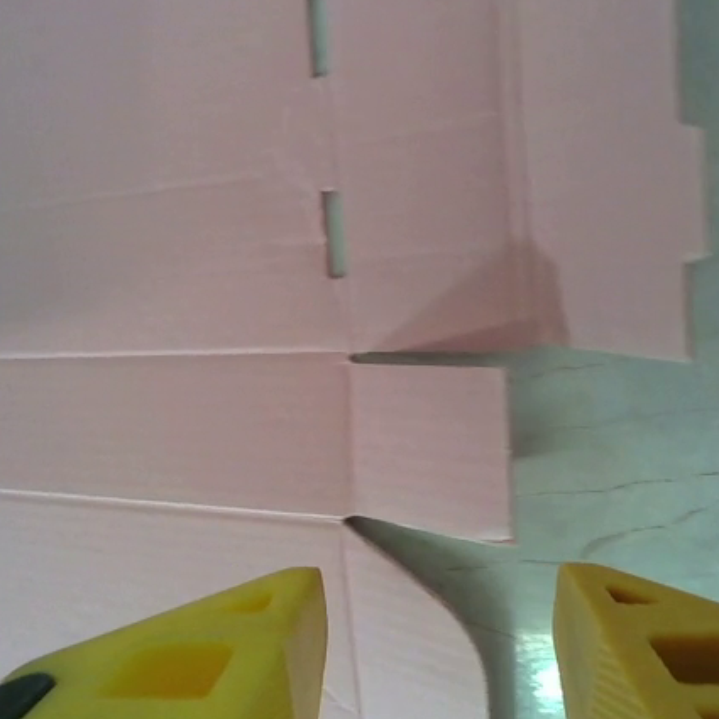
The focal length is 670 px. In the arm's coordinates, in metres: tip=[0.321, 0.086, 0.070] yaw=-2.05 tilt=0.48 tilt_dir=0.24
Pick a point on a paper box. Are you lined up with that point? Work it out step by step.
Paper box: pixel (203, 173)
Spot straight below the gripper: (522, 484)
Error right in the image ≈ -0.079 m
Error up in the image ≈ 0.073 m
Image right, in the arm's axes = (cos(yaw), sin(yaw)) = (cos(-2.05), sin(-2.05)) = (-0.461, -0.887)
Image up, in the arm's axes = (-sin(yaw), cos(yaw)) = (0.887, -0.461)
Move = error right · image right + error up · image up = -0.079 · (-0.461, -0.887) + 0.073 · (0.887, -0.461) = (0.101, 0.036) m
New position = tip + move = (0.321, 0.086) + (0.101, 0.036) = (0.422, 0.122) m
Length of the move = √(0.101² + 0.036²) = 0.107 m
Lined up (within 0.02 m)? 0.107 ≥ 0.02, so no
